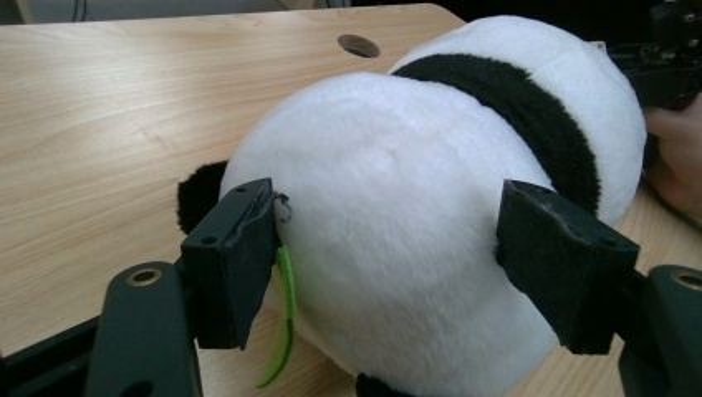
the surface at (148,176) depth estimate ... 8 inches
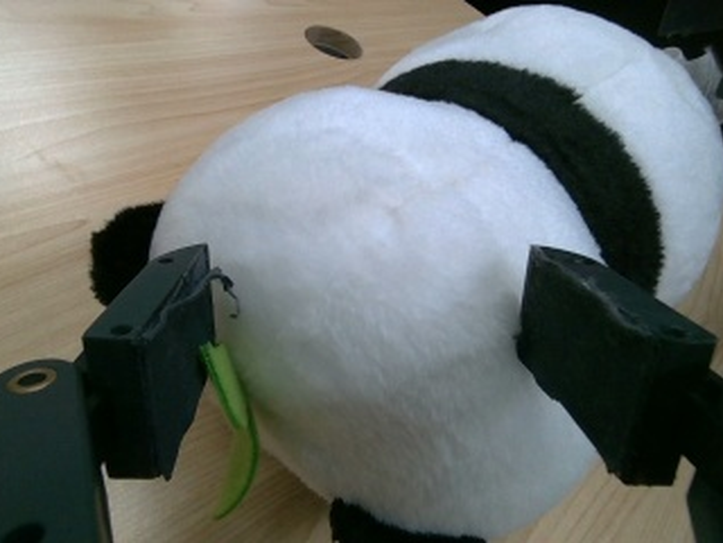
the surface at (222,283) depth estimate ... 4 inches
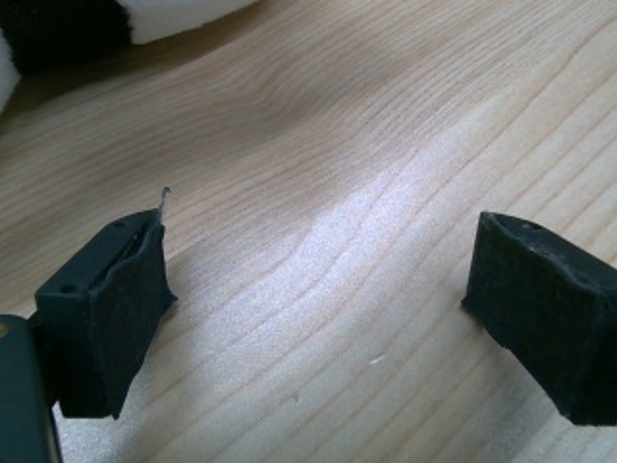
the surface at (548,332) depth estimate ... 3 inches
